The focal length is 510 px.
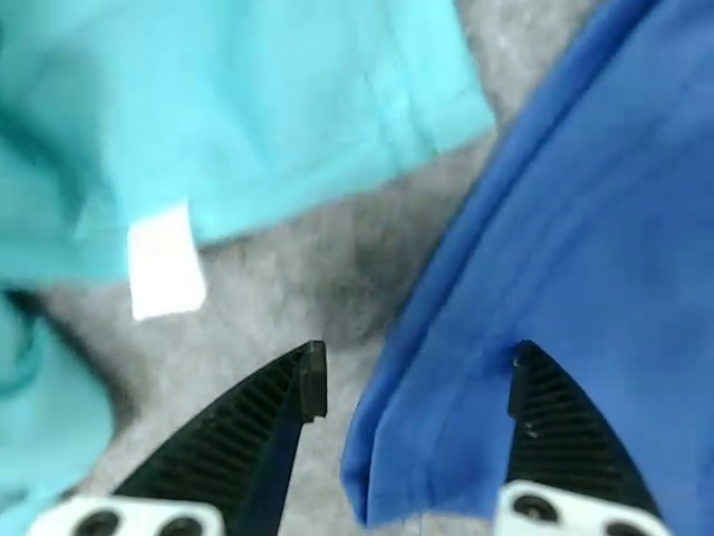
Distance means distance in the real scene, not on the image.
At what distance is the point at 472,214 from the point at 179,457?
72 mm

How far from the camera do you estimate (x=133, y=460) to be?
6.10 inches

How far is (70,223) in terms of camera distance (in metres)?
0.095

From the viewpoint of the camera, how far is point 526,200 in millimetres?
101

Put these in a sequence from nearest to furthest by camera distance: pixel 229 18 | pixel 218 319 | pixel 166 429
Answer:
1. pixel 229 18
2. pixel 218 319
3. pixel 166 429

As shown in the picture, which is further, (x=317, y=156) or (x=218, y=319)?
(x=218, y=319)

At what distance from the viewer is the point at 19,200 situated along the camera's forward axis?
84 mm

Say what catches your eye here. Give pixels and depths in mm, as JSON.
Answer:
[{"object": "teal shirt", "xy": [224, 101], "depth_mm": 92}, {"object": "white label", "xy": [165, 269], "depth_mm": 98}]

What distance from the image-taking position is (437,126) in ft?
0.293

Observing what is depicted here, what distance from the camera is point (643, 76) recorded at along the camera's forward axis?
0.088 metres

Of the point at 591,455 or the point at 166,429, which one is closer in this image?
the point at 591,455

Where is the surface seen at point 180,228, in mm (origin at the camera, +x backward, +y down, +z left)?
(-98, -7, 32)

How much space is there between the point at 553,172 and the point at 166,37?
0.074m

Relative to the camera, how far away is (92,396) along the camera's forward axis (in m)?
0.122

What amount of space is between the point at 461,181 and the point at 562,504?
59 mm

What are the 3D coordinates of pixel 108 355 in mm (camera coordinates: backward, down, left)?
(-129, 23, 60)

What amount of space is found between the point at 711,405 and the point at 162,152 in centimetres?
14.3

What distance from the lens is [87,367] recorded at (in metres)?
0.130
